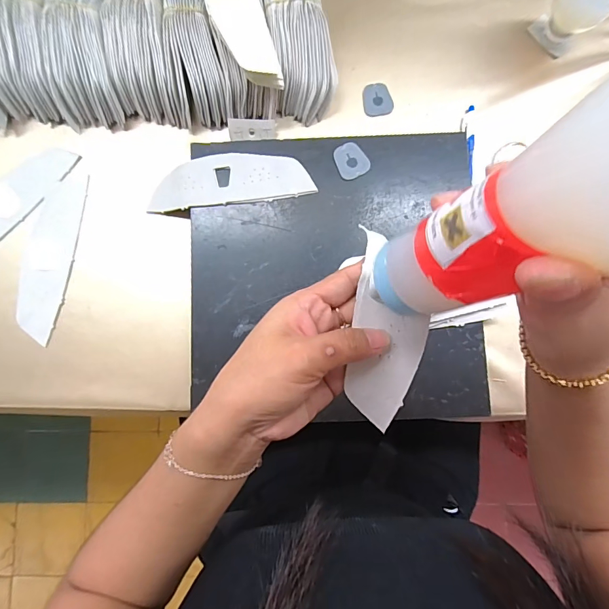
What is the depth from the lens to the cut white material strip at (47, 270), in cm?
43.0
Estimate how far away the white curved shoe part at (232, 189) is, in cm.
42.0
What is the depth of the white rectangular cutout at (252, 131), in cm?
43.7
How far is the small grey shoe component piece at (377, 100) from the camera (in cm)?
44.8
